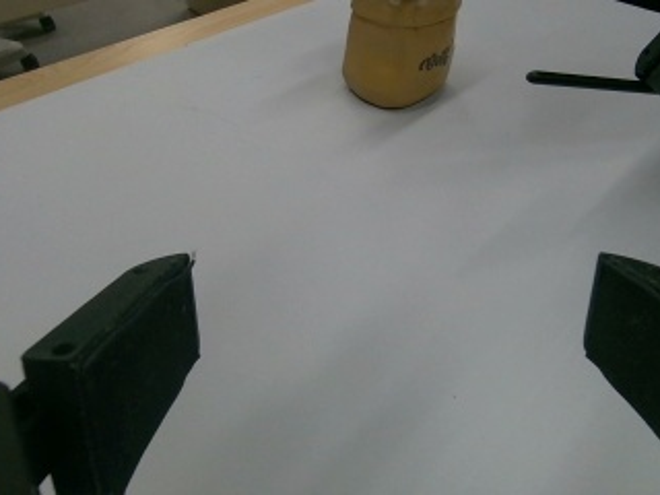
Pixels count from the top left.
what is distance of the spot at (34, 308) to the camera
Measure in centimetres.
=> Roughly 22.2 centimetres
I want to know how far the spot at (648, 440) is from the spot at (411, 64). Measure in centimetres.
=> Roughly 25.3 centimetres
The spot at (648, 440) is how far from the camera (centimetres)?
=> Roughly 17.3 centimetres
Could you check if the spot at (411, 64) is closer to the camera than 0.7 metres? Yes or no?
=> Yes
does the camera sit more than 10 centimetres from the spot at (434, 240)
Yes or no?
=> Yes
